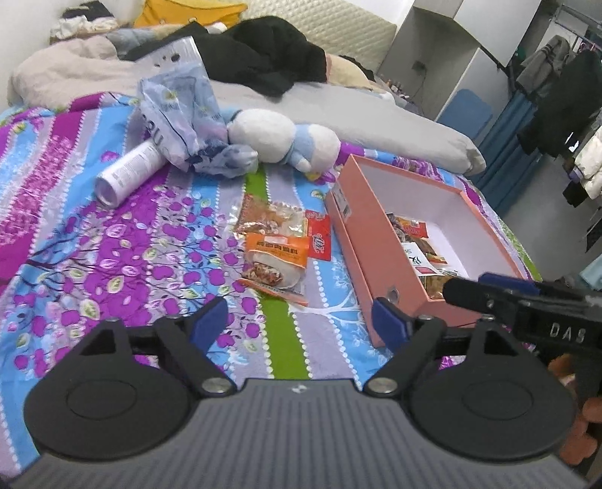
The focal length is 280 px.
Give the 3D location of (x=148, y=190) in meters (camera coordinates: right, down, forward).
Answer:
(-0.247, -0.074, 0.408)

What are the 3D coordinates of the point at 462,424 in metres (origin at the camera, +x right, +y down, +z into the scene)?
(0.034, 0.039, 0.041)

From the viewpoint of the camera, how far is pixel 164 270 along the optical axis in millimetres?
324

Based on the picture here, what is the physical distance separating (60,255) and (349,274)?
431 mm

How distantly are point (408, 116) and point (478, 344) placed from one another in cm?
116.6

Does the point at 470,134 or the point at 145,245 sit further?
the point at 470,134

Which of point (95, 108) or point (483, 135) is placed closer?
point (95, 108)

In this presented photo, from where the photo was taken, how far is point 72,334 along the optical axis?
0.21m

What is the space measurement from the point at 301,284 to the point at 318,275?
0.04m

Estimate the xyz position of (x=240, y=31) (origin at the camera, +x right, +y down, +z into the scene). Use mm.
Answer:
(-201, -693, 755)

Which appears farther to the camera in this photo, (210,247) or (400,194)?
(400,194)

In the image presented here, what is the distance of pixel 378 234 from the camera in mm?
388

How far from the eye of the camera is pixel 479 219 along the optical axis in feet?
1.79

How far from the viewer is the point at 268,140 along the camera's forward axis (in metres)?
0.49

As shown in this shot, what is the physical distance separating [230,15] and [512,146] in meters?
2.42

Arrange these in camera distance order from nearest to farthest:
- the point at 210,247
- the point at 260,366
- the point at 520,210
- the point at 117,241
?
the point at 260,366 < the point at 117,241 < the point at 210,247 < the point at 520,210

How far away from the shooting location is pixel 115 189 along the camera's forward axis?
0.34m

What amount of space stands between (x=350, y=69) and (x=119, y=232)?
124.7cm

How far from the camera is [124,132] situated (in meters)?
0.44

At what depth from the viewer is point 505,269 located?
46.9 cm

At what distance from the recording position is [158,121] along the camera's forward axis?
1.289ft

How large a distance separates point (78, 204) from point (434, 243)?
2.294 feet

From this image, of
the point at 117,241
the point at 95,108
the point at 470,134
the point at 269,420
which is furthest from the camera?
the point at 470,134
